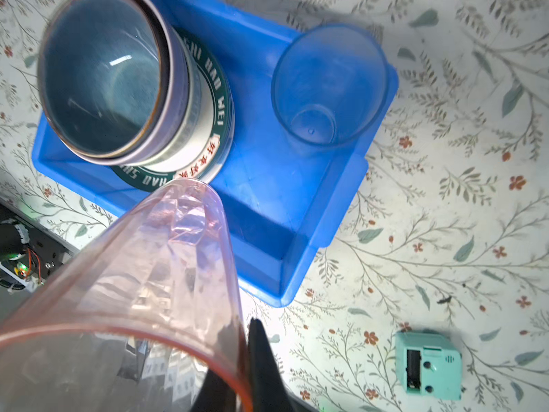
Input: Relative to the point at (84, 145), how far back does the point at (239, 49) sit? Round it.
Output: about 6 cm
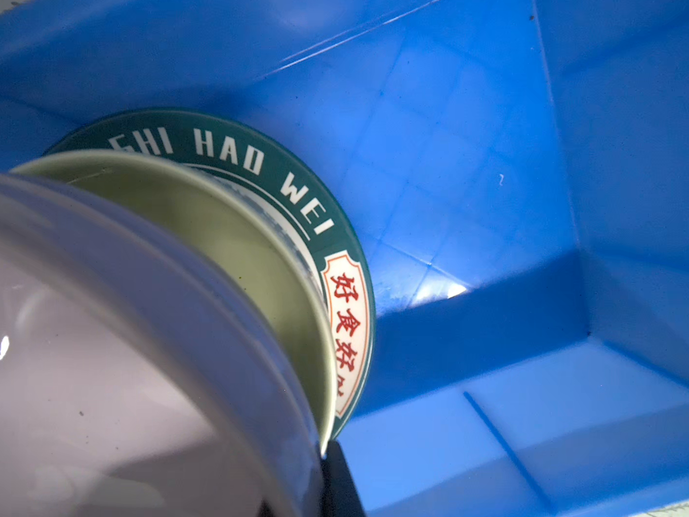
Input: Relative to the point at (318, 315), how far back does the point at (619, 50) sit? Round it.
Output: about 5 cm
